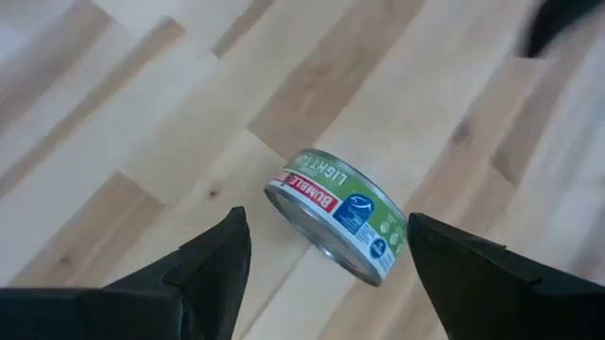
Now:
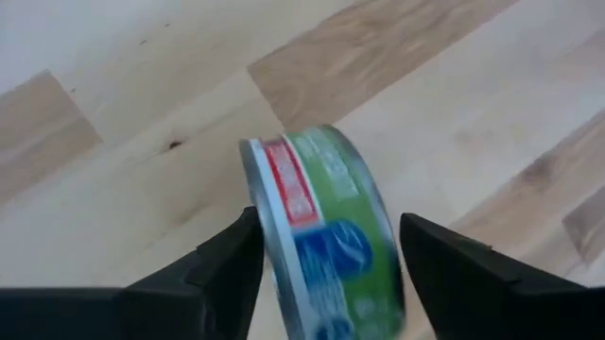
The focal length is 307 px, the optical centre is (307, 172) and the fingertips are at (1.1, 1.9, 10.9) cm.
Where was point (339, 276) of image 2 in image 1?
[364, 220]
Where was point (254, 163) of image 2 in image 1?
[288, 194]
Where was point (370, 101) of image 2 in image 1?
[333, 123]
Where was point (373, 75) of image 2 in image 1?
[330, 105]
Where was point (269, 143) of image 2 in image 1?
[287, 179]
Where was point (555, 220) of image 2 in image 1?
[484, 163]
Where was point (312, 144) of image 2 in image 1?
[311, 167]
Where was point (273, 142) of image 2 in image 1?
[288, 177]
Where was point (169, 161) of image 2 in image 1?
[214, 205]
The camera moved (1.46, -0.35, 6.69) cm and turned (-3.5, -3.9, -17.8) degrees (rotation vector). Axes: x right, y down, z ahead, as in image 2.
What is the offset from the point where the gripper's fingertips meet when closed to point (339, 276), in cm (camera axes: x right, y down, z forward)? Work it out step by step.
In image 1: (364, 220)
Lens distortion: small
Without the rotation = (364, 220) rotated by (3.5, 3.9, 17.8) degrees = (370, 220)
Parallax in y = 220 - 276 = -56 px
Pixels from centre = 220 - 172 = 48 px
Depth = (focal length * move down - pixels from centre * move ahead) / parallax = (307 * (-0.35) - 48 * 6.69) / (-56) = (-107.45 - 321.12) / (-56) = -428.57 / (-56) = 7.7 cm
Right of the camera = (x - centre x) * depth / focal length = (339 - 307) * 7.7 / 307 = 0.8 cm
Down from the camera = (y - centre y) * depth / focal length = (276 - 172) * 7.7 / 307 = 2.6 cm
From the fingertips = (right, down, depth) - fingertips = (0.8, 2.6, 7.7) - (1.1, 1.9, 10.9) = (-0.3, 0.7, -3.2) cm
Would closing now pinch that exact spot? maybe
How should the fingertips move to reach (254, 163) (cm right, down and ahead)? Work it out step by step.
In image 1: (288, 194)
Lens distortion: small
Without the rotation = (288, 194) rotated by (3.5, 3.9, 17.8) degrees = (306, 172)
Parallax in x = 306 - 254 = 52 px
Pixels from centre = 306 - 307 = -1 px
Depth = (focal length * move right - pixels from centre * move ahead) / parallax = (307 * 1.46 - (-1) * 6.69) / 52 = (448.22 - (-6.69)) / 52 = 454.91 / 52 = 8.7 cm
Right of the camera = (x - centre x) * depth / focal length = (254 - 307) * 8.7 / 307 = -1.5 cm
Down from the camera = (y - centre y) * depth / focal length = (163 - 172) * 8.7 / 307 = -0.3 cm
From the fingertips = (right, down, depth) - fingertips = (-1.5, -0.3, 8.7) - (1.1, 1.9, 10.9) = (-2.6, -2.2, -2.2) cm
Would closing now pinch that exact spot? no
